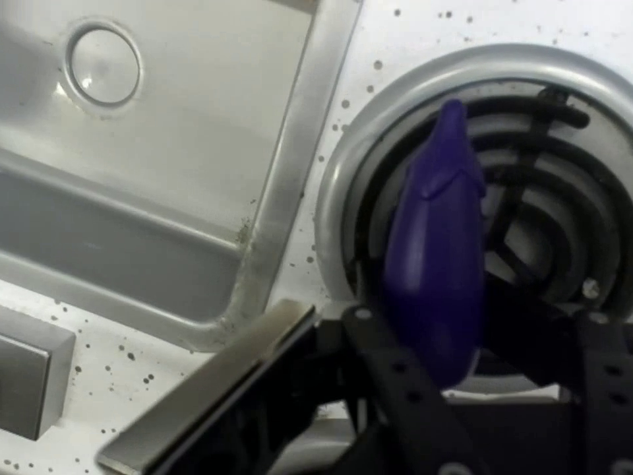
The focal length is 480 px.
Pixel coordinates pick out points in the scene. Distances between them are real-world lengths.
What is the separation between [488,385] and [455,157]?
0.096m

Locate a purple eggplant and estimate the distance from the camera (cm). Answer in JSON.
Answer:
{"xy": [435, 224], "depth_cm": 13.2}

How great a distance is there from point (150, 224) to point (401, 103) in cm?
16.0

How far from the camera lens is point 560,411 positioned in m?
0.087

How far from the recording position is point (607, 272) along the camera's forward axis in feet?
0.525

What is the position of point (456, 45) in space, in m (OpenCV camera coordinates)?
(0.048, -0.066, 0.163)

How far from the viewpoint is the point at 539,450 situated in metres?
0.081

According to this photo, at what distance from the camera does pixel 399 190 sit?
0.565ft

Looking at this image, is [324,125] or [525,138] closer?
[525,138]

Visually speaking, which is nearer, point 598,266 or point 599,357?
point 599,357

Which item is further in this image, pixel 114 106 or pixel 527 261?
pixel 114 106

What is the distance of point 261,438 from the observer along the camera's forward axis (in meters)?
0.107

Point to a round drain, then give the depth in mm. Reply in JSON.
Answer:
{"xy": [104, 65], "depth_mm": 253}

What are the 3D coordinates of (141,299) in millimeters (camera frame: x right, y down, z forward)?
(-75, 27, 213)

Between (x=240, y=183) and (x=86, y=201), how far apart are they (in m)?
0.083

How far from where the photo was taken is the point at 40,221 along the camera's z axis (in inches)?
9.54

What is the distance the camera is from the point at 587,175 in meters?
0.156

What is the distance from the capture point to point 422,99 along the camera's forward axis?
165 mm

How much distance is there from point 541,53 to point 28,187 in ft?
0.819
